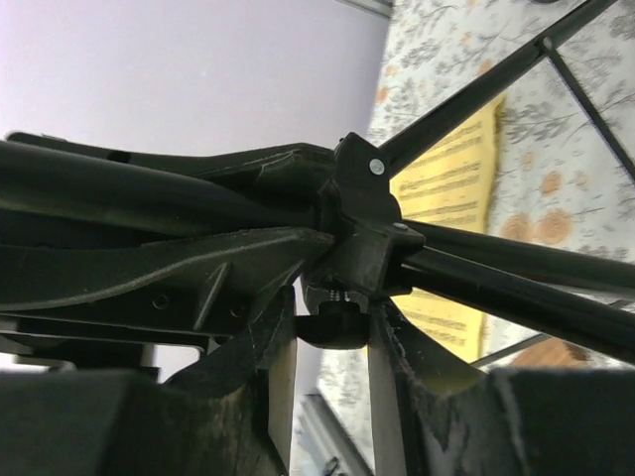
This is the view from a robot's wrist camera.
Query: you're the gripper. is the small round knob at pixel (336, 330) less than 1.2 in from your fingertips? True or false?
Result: true
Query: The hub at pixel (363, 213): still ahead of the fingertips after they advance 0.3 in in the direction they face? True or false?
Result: true
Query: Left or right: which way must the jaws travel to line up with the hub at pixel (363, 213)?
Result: Looks like right.
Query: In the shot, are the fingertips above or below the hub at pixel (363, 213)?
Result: In the shot, the fingertips are below the hub at pixel (363, 213).
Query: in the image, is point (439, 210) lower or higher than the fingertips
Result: In the image, point (439, 210) appears higher than the fingertips.
